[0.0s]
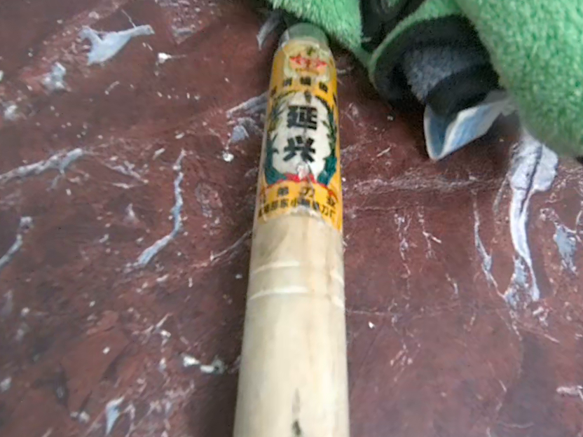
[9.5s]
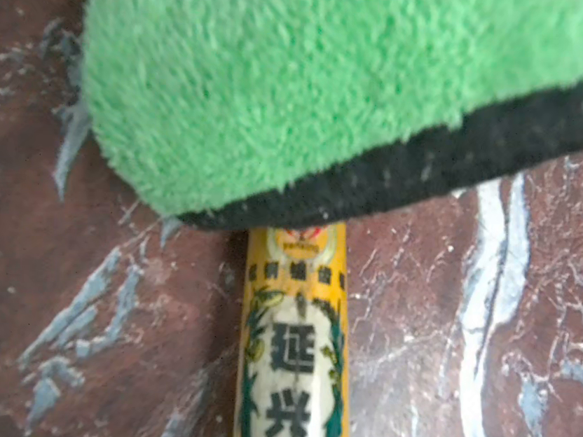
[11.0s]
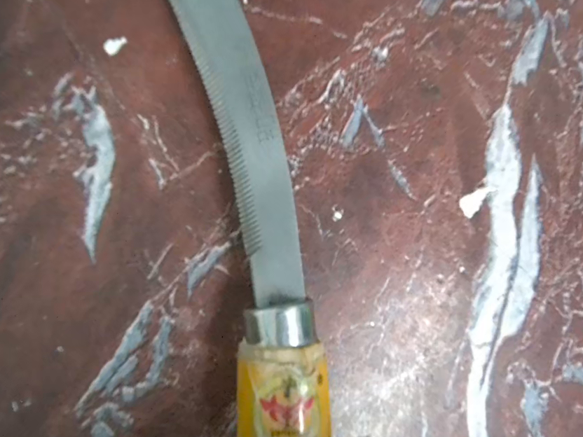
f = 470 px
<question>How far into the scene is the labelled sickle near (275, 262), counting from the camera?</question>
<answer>Close to 4.5 inches.</answer>
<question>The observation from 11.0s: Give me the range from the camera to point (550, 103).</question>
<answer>I'd estimate 5.4 inches.</answer>
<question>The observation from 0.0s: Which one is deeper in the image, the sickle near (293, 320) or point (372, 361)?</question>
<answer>Point (372, 361), by depth.</answer>
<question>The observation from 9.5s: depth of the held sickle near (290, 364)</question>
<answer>Depth: 3.2 inches.</answer>
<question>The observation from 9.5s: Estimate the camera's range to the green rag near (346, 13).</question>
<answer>Close to 2.4 inches.</answer>
